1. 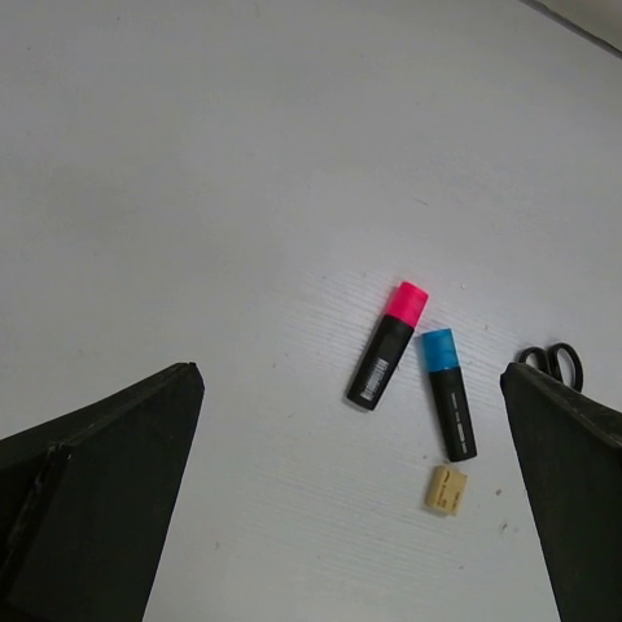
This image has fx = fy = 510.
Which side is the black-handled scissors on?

Right

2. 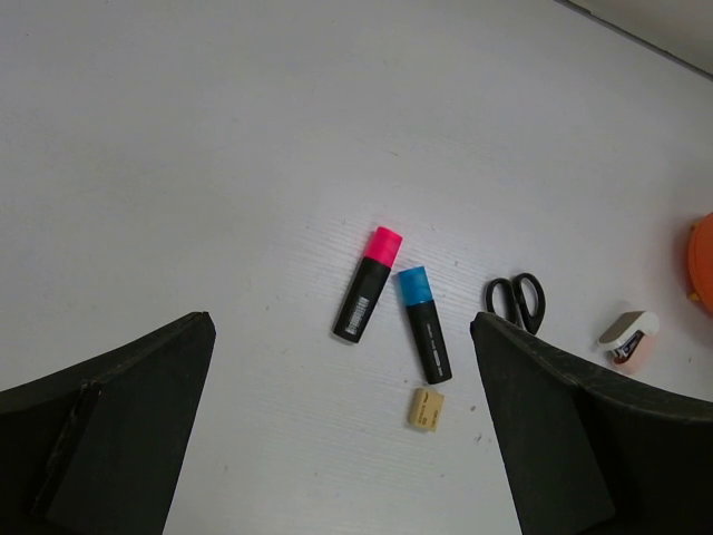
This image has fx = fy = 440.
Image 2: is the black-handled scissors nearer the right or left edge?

Right

